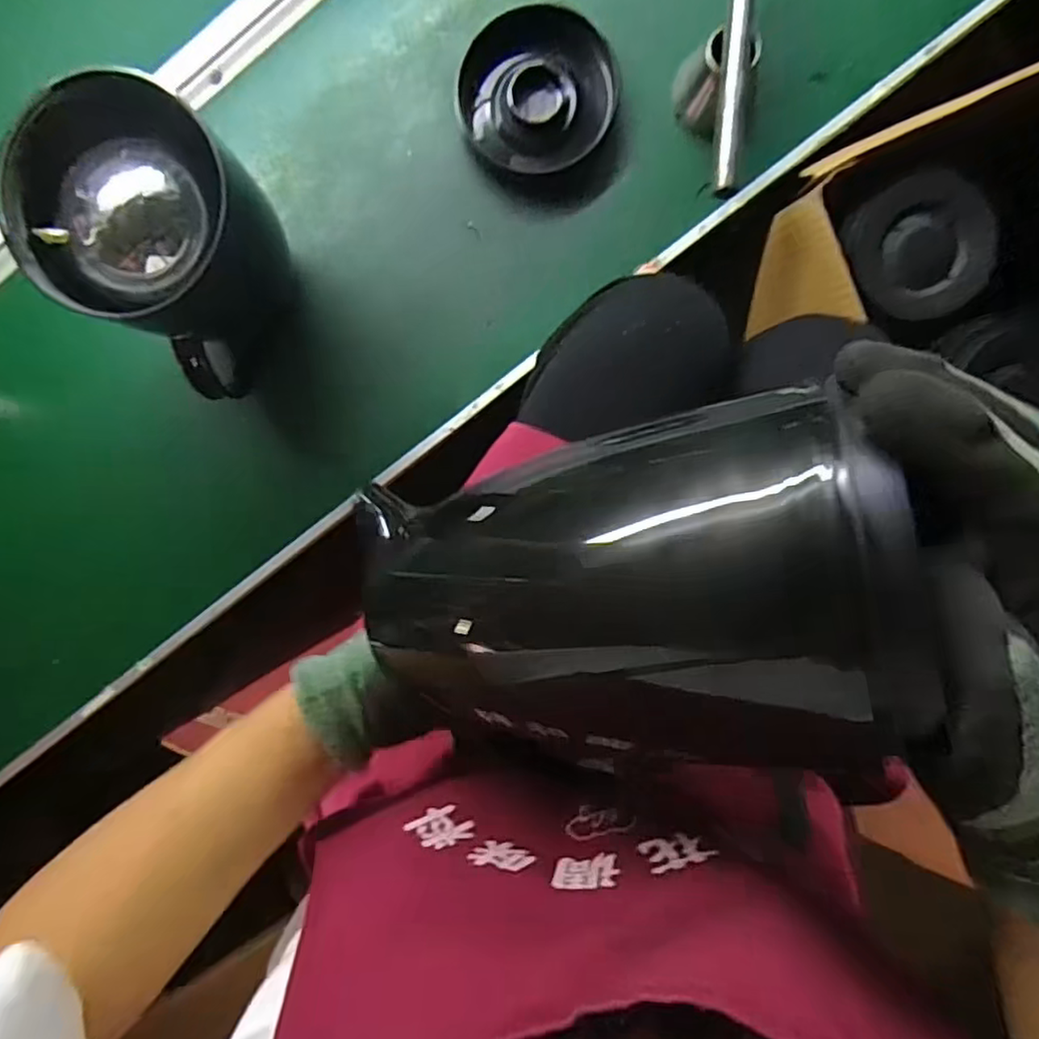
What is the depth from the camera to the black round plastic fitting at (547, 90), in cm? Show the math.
Edges: (537, 4), (537, 176)
Physical span parallel to the image plane: about 13.3 cm
Apparent span = 176 - 4 = 172 px
Focal length: about 650 px
Depth = focal length * physical span / apparent span = 650 * 13.3 / 172 = 50.3 cm
